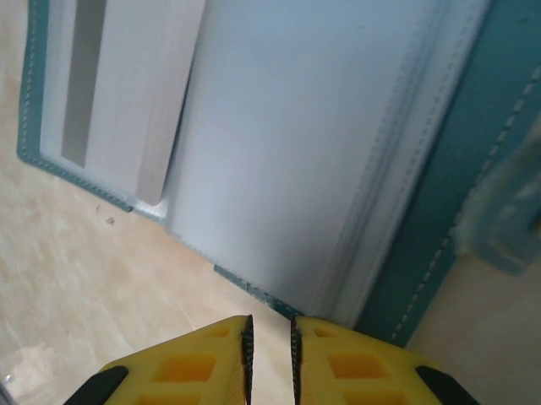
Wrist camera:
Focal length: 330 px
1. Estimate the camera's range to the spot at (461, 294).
0.076 metres
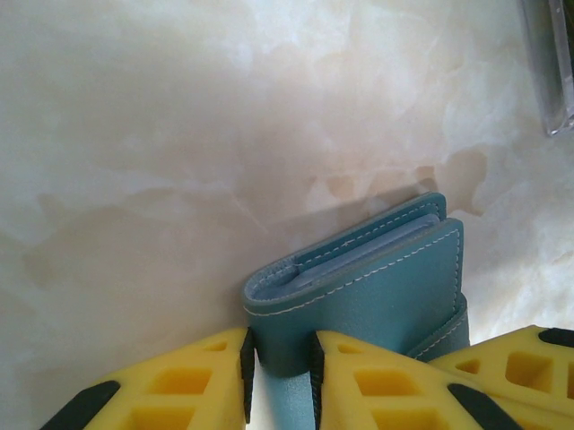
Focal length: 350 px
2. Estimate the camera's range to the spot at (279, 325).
0.086 metres
